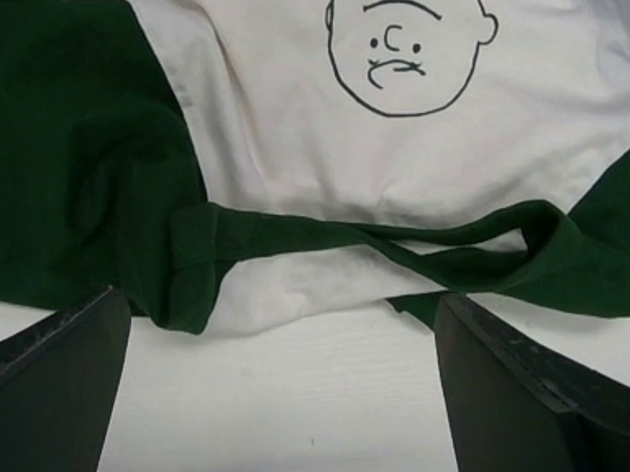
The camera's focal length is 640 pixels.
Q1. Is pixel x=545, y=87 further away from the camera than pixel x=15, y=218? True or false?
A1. true

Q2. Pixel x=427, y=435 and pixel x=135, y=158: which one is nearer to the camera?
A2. pixel x=135, y=158

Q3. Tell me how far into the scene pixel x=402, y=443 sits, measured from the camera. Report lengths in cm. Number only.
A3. 38.1

